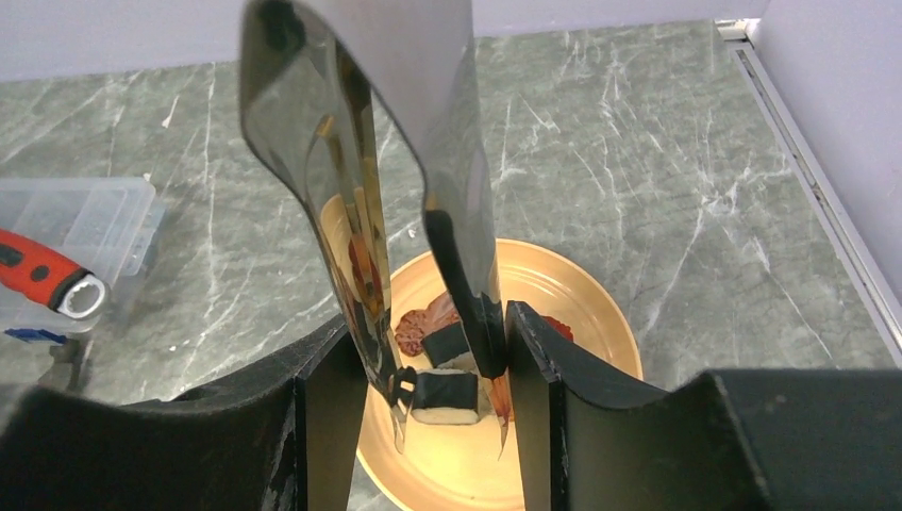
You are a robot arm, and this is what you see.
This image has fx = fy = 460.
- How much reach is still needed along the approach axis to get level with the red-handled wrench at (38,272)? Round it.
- 12 cm
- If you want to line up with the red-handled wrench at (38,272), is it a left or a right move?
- Left
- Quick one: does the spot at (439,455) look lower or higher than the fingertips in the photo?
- Lower
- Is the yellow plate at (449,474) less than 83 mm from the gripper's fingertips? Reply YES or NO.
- NO
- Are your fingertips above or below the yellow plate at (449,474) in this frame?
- Above
